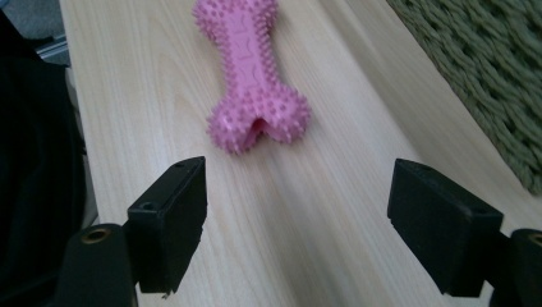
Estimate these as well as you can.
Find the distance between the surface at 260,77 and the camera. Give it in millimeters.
Along the camera's viewing axis, the surface at 260,77 is 159 millimeters out.
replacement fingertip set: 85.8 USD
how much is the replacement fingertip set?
85.8 USD
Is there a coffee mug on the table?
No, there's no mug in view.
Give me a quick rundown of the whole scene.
Two black gripper fingers are open over a light wood-grain surface, with a pink spiky bone-shaped toy just ahead of them. A chunky green woven or knitted textile covers the upper right corner. Something dark, maybe fabric, is along the left edge.
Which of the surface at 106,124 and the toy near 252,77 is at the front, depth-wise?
Between the surface at 106,124 and the toy near 252,77, the one that comes first in depth is the toy near 252,77.
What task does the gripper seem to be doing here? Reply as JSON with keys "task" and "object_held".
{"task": "approaching a pink bone-shaped toy, likely to pick it up", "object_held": null}
